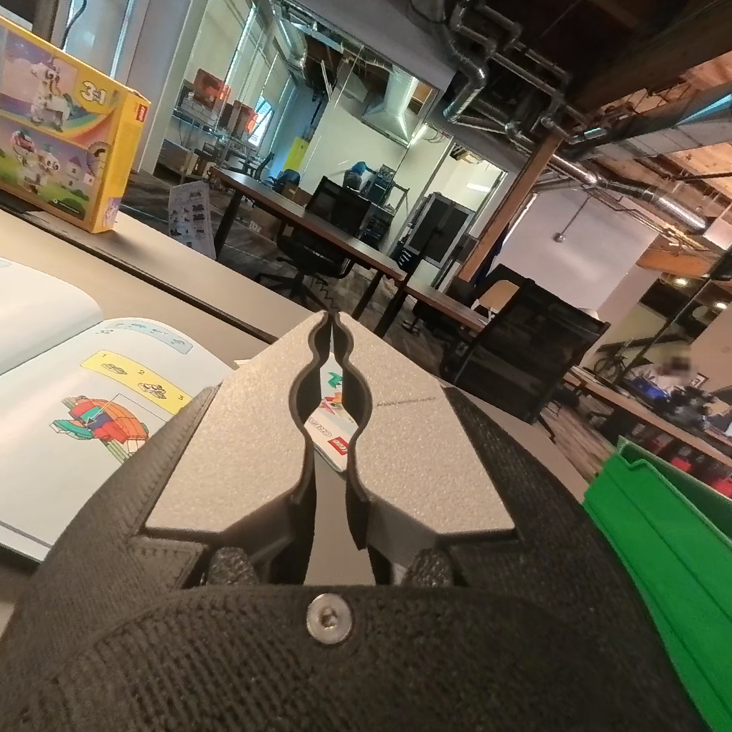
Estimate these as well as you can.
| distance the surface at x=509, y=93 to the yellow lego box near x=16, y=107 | 568 cm. |
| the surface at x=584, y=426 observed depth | 500 cm. |
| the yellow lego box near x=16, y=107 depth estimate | 32 cm. |
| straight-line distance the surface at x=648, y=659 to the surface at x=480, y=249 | 528 cm. |
